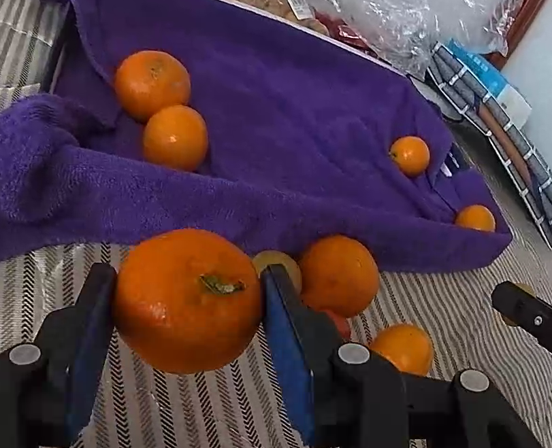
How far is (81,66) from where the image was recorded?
0.205m

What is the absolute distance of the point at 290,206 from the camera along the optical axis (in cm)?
18.2

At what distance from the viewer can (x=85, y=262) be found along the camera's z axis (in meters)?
0.152

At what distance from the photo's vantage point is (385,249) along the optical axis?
226 millimetres

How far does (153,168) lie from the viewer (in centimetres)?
14.9

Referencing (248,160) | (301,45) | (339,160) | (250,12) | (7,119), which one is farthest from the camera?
(301,45)

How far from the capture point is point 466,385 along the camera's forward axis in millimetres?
75

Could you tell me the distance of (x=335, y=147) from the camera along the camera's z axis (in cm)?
28.7

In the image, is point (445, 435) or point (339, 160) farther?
point (339, 160)

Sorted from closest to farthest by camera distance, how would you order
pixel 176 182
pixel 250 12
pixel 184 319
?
pixel 184 319 < pixel 176 182 < pixel 250 12

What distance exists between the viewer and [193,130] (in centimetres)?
18.5

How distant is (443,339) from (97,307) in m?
0.213

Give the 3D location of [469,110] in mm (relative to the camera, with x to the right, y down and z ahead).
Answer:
(245, -128, 464)

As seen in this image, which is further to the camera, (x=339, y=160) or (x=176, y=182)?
(x=339, y=160)

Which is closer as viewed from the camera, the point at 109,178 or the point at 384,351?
the point at 109,178

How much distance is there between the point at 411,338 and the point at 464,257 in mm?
114

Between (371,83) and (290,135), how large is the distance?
154mm

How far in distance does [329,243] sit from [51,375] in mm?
143

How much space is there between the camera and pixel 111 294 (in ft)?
0.328

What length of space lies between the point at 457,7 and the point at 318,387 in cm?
44.8

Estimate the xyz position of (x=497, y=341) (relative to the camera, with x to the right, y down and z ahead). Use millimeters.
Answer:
(164, 88, 267)

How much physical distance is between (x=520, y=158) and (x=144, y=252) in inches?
19.06

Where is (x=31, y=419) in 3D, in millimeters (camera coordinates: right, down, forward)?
(-40, 36, 58)
